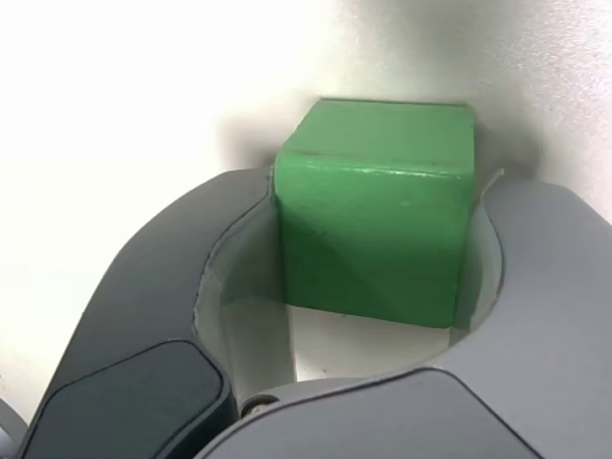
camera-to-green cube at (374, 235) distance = 107 mm
